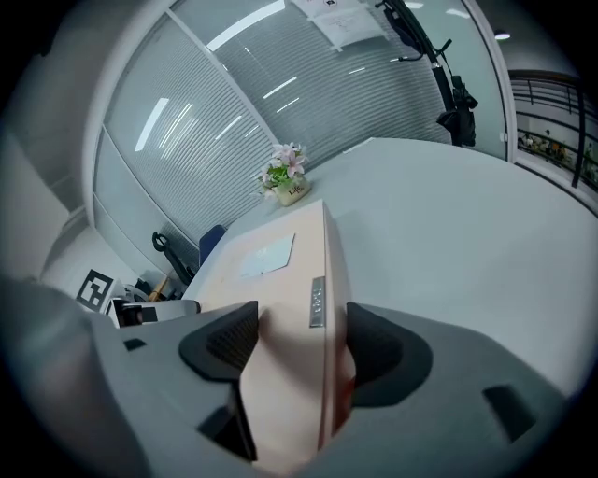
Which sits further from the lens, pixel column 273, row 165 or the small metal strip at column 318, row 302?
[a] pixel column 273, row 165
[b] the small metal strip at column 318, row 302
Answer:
a
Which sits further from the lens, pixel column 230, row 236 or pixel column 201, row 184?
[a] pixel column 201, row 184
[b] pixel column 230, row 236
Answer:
a
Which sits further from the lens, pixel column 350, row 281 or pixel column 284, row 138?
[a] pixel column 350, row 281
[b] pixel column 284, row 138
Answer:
b
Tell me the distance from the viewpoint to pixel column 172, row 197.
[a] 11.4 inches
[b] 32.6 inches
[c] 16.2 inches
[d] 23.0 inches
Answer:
b
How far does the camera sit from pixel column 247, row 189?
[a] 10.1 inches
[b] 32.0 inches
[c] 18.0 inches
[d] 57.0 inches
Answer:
b
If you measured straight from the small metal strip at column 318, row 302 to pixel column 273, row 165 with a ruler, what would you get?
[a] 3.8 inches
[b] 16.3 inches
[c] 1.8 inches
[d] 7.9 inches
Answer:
b
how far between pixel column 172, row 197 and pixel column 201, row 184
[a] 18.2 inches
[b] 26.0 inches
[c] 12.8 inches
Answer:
c
